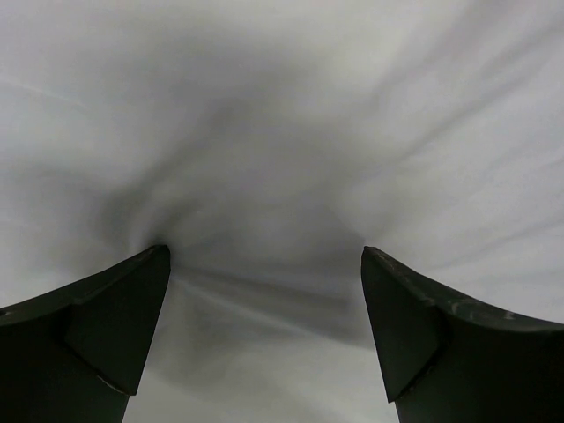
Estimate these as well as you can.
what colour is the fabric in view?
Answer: white to light grey
I'd like the distance from the camera to the white cloth @ <282, 132>.
Answer: The depth is 0.132 m.
I'm trying to figure out if the surface at <473, 115> or the surface at <419, 324> is closer to the camera. Which?
Answer: That's the surface at <419, 324>.
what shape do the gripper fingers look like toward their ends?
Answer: tapered, angular wedges
I want to know how far the surface at <334, 303> is from the camera.
Answer: Somewhere near 0.164 m.
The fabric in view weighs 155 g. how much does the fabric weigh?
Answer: The fabric weighs 155 g.
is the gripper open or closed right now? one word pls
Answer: open
